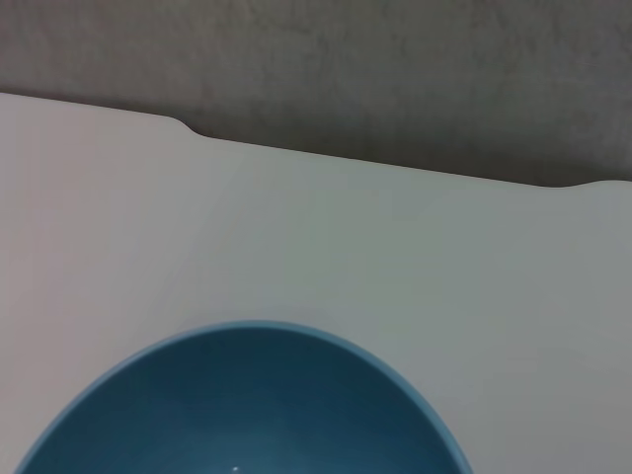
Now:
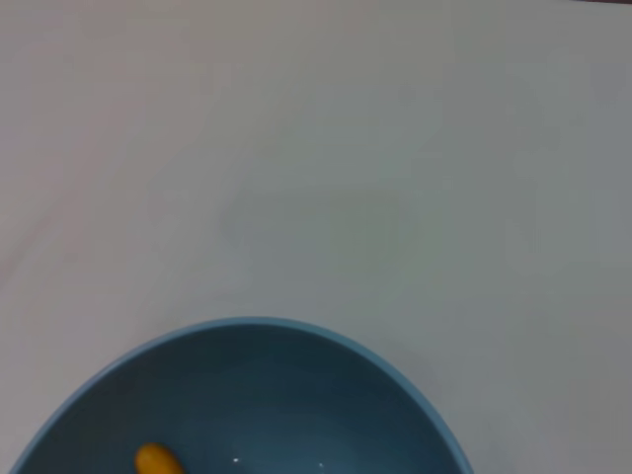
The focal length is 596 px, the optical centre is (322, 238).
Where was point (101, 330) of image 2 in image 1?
[1, 447]
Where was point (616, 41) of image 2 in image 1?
[477, 211]
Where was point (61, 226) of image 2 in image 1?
out of view
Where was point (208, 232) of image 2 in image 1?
[114, 358]
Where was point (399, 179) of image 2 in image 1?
[289, 316]
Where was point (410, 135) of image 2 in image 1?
[303, 278]
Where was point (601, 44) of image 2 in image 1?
[465, 212]
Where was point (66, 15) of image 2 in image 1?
[15, 150]
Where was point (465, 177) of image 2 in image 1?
[344, 318]
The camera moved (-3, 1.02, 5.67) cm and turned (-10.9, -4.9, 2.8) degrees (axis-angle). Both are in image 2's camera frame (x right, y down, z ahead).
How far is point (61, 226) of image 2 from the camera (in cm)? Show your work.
Match in image 1: out of view, so can't triangulate
Estimated depth: about 35.3 cm
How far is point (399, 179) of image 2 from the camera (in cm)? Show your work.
Match in image 1: (289, 316)
Lens distortion: small
With the camera's turn undone = (289, 316) rotated by (10.9, 4.9, -2.8) degrees = (341, 202)
Disparity in x = 341 - 399 = -58 px
Pixels from centre = 341 - 322 = 19 px
Depth = (focal length * move right - pixels from centre * move ahead) / disparity = (596 * (-3) - 19 * 5.67) / (-58) = (-1788 - 107.73) / (-58) = -1895.73 / (-58) = 32.7 cm
